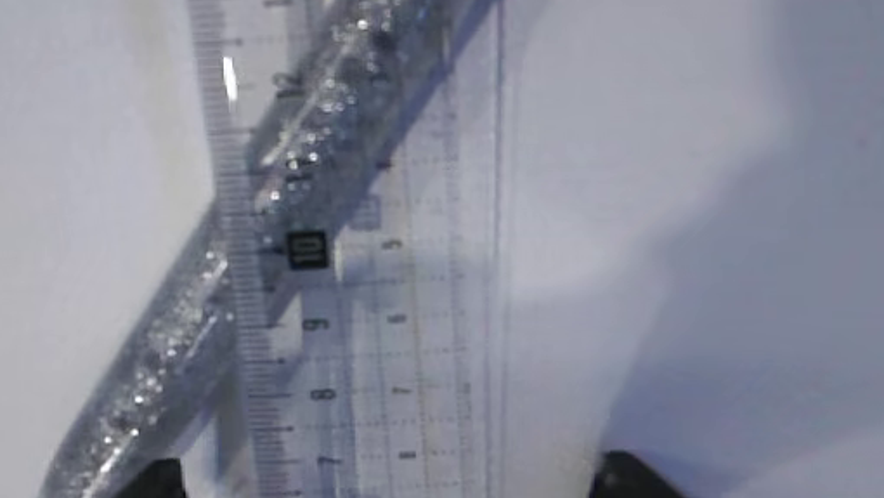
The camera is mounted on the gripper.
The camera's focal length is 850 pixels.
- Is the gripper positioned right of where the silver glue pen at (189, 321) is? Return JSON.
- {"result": true}
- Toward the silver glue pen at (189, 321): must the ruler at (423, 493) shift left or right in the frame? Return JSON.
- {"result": "left"}
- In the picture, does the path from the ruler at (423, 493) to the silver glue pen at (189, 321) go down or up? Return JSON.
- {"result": "up"}
